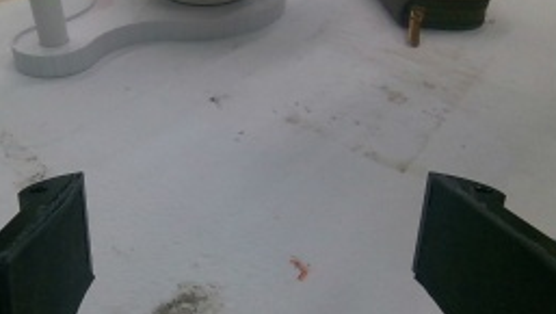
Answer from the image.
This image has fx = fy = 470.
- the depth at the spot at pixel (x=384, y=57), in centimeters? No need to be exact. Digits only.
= 37
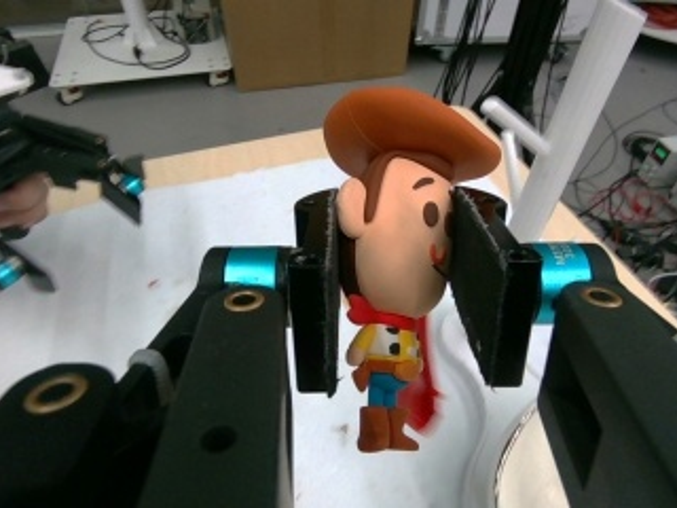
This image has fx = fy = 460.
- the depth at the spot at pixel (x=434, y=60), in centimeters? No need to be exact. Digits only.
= 212
